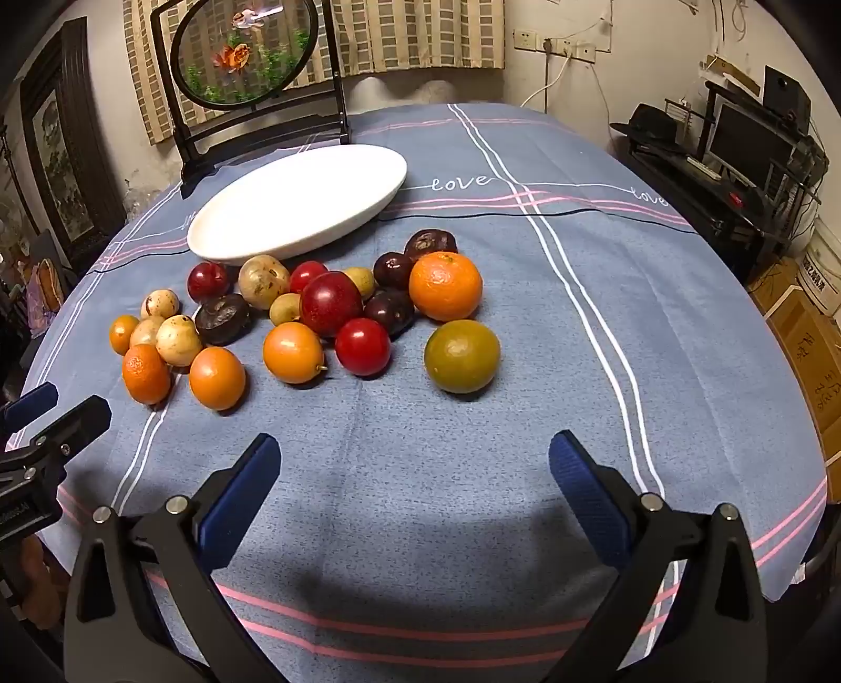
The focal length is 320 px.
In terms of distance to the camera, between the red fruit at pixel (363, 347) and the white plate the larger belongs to the white plate.
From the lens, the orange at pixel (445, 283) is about 7.2 inches away.
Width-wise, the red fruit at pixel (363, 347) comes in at 1.2 inches.
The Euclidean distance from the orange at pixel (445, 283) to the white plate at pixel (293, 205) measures 9.8 inches.
